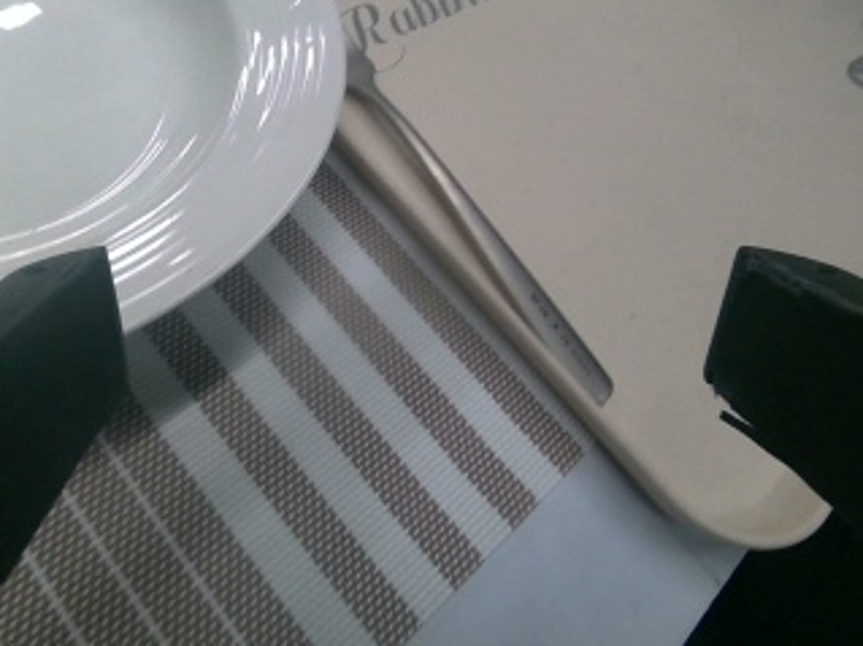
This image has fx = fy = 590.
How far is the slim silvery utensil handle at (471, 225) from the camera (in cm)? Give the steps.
Actual span ≈ 13.3 cm
Endpoints: (363, 87), (606, 398)
Span in the image = √((606 − 363)² + (398 − 87)²) = 395 px
Distance from the camera = focal length × actual span / span in the image = 590 × 13.3 / 395 = 19.9 cm
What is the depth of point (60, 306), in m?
0.072
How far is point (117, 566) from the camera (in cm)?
13.4
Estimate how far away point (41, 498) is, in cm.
7.0
